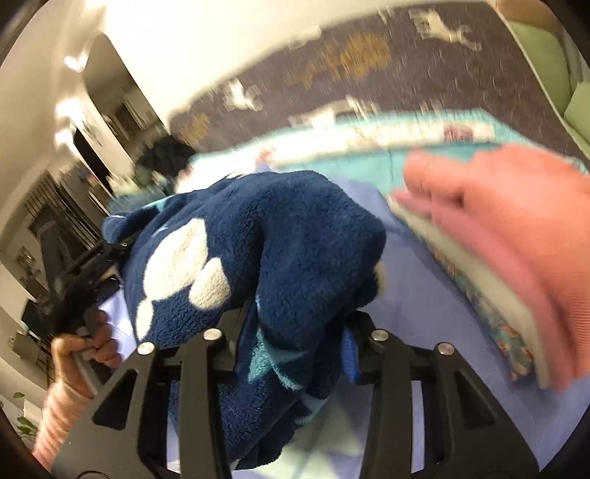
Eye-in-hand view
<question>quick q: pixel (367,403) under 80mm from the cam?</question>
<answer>No.</answer>
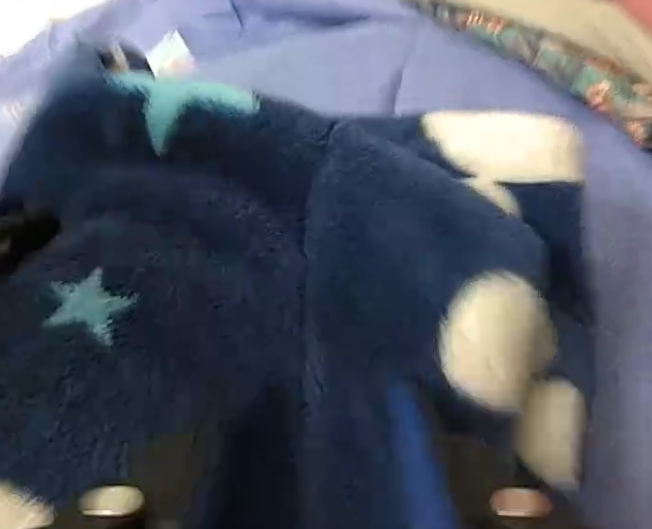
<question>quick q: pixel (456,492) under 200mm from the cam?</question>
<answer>Yes.</answer>
